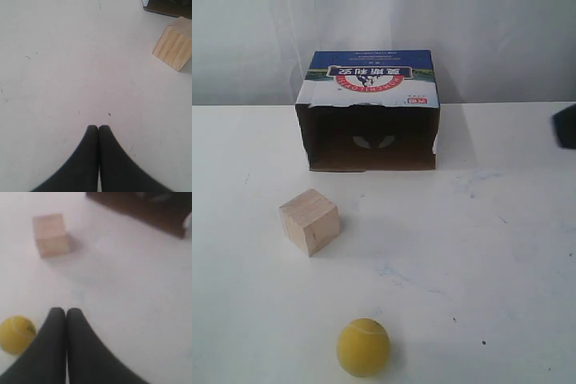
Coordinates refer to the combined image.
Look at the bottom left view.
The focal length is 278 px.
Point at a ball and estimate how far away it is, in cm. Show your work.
Position in the image: (14, 335)
Opposite edges: (2, 349), (28, 319)
Apparent size = sqrt((28 - 2)^2 + (349 - 319)^2) = 40 px
Real size: about 6.0 cm
Depth = focal length * real size / apparent size = 278 * 6.0 / 40 = 41.7 cm
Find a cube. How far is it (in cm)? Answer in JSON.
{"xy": [51, 235], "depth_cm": 51.1}
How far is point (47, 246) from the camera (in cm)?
53.0
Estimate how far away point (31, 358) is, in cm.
7.7
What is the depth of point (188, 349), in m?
0.432
